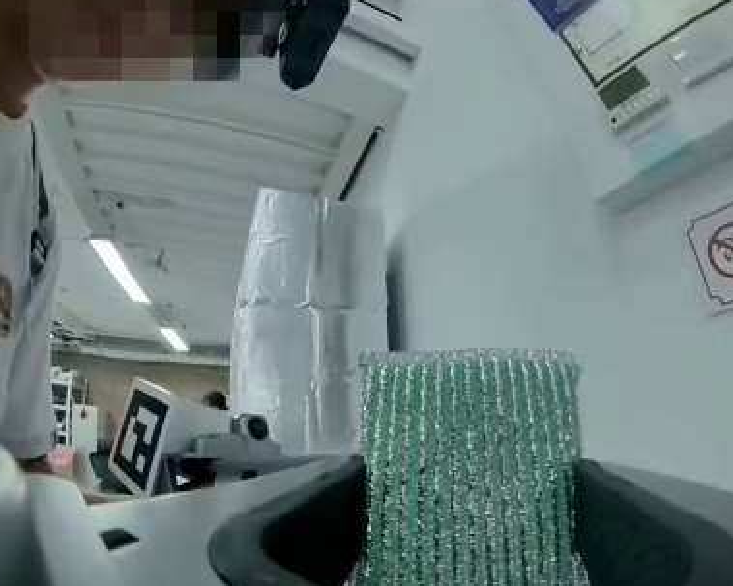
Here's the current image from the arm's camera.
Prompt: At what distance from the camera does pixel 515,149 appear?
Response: 50.4 centimetres

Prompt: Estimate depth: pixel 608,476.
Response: 5.0 centimetres

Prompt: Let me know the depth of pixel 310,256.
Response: 75.9 centimetres

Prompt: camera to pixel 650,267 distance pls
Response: 23.9 centimetres

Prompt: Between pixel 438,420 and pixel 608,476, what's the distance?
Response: 5.5 centimetres

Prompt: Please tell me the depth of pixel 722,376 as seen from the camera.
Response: 13.9 centimetres

